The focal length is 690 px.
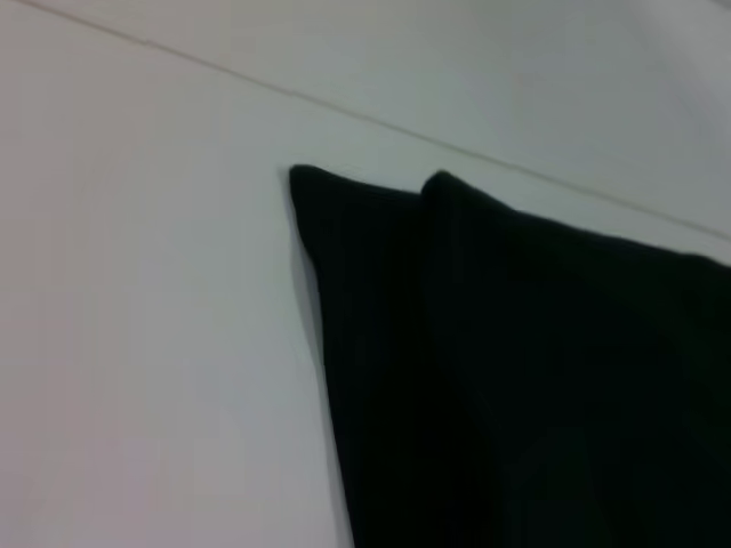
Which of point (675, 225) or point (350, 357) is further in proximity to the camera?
point (675, 225)

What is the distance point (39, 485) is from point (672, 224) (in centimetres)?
41.5

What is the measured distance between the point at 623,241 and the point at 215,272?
25.1cm

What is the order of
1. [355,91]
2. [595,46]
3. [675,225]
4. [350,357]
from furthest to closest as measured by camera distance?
1. [595,46]
2. [675,225]
3. [355,91]
4. [350,357]

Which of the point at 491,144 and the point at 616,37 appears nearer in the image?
the point at 491,144

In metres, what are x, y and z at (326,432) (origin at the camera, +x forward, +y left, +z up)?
(0.232, 0.011, -0.051)

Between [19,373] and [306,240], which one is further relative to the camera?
[306,240]

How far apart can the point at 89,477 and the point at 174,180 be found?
4.86 inches

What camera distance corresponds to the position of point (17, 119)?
0.830ft

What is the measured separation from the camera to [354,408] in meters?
0.239

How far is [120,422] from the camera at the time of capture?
201 millimetres

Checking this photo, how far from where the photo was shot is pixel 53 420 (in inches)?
7.57

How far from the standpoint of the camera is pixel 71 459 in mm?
188

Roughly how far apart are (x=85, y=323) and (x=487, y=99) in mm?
315

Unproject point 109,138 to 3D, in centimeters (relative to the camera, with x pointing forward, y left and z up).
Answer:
(26.9, 9.5, 5.3)

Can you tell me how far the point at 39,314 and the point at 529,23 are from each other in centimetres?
49.1

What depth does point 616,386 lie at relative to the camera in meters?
0.298

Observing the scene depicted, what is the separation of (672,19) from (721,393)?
24.94 inches

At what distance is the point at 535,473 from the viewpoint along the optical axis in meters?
0.243

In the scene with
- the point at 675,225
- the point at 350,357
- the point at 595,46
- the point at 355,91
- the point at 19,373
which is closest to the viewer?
the point at 19,373

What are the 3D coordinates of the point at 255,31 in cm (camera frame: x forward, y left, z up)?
(36.8, 5.4, 13.0)

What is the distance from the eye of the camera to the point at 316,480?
0.219 metres

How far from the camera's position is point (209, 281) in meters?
0.248
